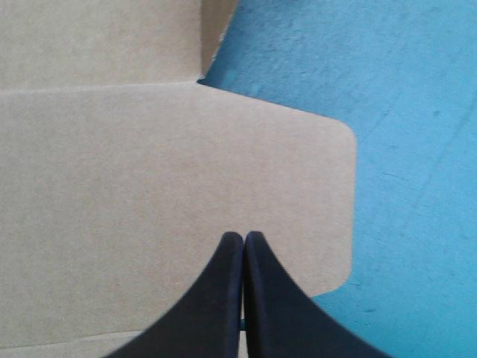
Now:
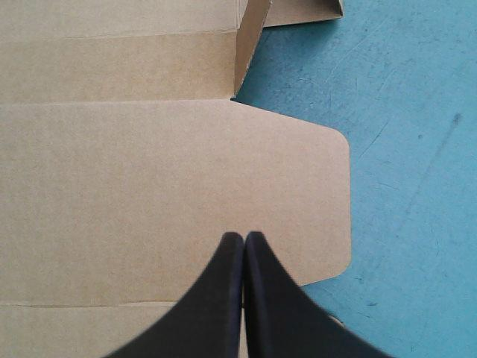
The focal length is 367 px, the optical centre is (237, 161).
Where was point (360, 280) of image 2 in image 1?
[357, 285]
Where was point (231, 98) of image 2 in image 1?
[198, 80]
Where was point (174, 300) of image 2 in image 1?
[142, 329]
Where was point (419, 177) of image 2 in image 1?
[431, 165]
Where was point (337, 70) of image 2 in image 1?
[337, 24]
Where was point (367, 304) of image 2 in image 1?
[365, 311]
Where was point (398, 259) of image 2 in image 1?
[401, 260]
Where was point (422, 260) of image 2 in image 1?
[428, 260]
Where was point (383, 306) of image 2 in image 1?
[382, 311]
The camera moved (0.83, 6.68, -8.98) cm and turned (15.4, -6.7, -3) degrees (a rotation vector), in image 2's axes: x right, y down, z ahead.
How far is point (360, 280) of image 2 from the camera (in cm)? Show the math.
In image 1: (357, 285)
Lens distortion: small
With the camera's turn undone = (357, 285) rotated by (-15.4, 6.7, 3) degrees = (418, 429)
Parallax in y = 429 - 280 = 149 px
Pixels from centre = 429 - 161 = 268 px
Depth = (focal length × move down - pixels from centre × move ahead) / parallax = (367 × 6.68 - 268 × (-8.98)) / 149 = (2451.56 - (-2406.64)) / 149 = 4858.2 / 149 = 32.6 cm
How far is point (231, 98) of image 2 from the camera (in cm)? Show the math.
In image 1: (198, 80)
Lens distortion: small
With the camera's turn undone = (198, 80) rotated by (-15.4, 6.7, 3) degrees = (243, 179)
Parallax in y = 179 - 98 = 81 px
Pixels from centre = 179 - 161 = 18 px
Depth = (focal length × move down - pixels from centre × move ahead) / parallax = (367 × 6.68 - 18 × (-8.98)) / 81 = (2451.56 - (-161.64)) / 81 = 2613.2 / 81 = 32.3 cm
